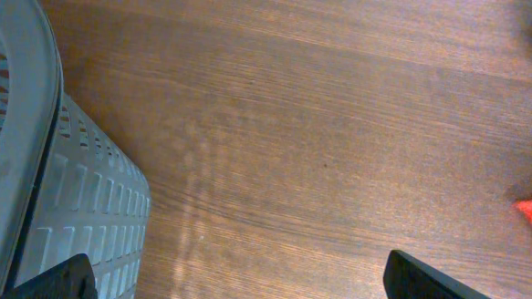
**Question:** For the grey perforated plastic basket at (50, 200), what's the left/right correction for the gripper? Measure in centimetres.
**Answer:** Approximately 9.6 centimetres left.

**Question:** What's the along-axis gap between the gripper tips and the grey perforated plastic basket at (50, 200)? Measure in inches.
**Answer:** Close to 2.2 inches.

